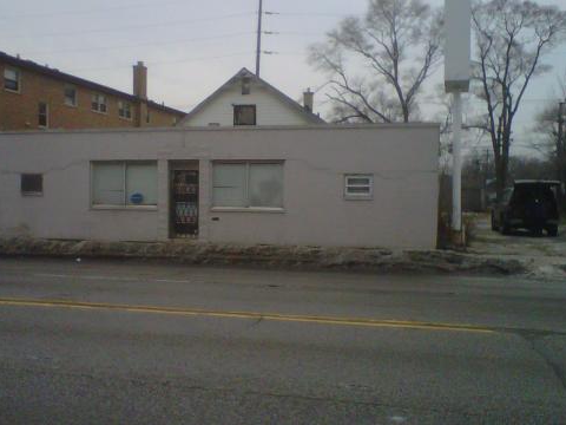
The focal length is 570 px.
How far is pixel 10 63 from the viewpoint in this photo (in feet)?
93.1

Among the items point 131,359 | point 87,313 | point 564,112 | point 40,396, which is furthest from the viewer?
point 564,112

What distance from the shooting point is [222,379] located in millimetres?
5342

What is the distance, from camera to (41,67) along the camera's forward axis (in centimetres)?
3032

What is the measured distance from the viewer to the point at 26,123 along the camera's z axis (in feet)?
97.8

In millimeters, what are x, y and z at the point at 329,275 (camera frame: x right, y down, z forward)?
(1102, 1498, 13685)

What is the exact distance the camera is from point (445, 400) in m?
4.92

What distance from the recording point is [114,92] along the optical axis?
122 feet

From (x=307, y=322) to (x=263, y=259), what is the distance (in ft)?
26.5

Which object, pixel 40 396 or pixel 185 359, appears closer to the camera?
pixel 40 396

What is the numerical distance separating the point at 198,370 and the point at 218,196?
45.0 ft

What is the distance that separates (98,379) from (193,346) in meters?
1.41

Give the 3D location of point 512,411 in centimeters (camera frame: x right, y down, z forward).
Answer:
(185, 160, 472)

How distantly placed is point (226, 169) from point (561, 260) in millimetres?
10265

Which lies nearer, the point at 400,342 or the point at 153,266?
the point at 400,342

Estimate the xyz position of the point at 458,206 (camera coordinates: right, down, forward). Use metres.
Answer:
(5.52, -0.21, 18.38)

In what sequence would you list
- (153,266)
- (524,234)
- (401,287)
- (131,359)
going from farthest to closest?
(524,234) → (153,266) → (401,287) → (131,359)

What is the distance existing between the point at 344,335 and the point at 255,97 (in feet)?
76.7

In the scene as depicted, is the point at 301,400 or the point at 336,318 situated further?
the point at 336,318

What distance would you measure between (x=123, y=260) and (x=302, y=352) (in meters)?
11.3

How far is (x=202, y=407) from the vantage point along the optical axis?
4630 mm

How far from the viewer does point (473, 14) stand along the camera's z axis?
4789 cm

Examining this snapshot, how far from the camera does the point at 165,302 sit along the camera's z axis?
921 centimetres
